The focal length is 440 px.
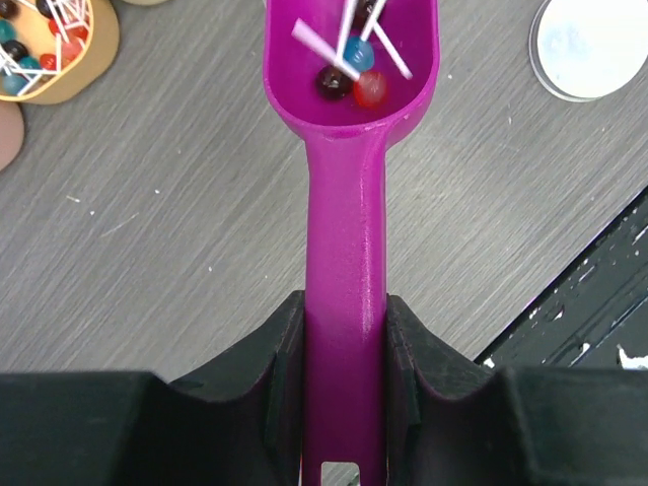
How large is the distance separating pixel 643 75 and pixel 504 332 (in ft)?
0.73

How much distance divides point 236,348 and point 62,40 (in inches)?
12.62

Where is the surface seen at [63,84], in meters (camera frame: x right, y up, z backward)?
(-0.177, 0.108, -0.307)

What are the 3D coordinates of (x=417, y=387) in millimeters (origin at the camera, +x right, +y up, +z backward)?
(15, -23, -68)

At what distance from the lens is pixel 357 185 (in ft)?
0.40

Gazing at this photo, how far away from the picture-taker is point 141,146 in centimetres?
34.4

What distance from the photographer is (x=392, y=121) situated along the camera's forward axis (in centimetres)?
12.7

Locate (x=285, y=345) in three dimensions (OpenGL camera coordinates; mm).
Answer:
(-8, -22, -94)

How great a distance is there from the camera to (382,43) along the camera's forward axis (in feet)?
0.52

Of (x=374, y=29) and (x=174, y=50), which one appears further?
(x=174, y=50)

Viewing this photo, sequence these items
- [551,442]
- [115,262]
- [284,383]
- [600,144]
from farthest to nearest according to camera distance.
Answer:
1. [115,262]
2. [600,144]
3. [284,383]
4. [551,442]

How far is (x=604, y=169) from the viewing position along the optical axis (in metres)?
0.33

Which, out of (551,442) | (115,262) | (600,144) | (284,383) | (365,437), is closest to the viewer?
(551,442)

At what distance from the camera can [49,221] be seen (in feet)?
1.18

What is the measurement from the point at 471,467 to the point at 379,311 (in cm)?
6.9

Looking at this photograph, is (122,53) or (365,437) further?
(122,53)

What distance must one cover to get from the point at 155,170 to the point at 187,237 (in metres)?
0.06

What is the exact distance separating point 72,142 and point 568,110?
1.244 feet

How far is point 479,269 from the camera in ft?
1.14

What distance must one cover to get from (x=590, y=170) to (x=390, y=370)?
31.3cm

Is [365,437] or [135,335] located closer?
[365,437]

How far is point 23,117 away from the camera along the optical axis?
1.131ft

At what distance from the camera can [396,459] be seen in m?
0.09
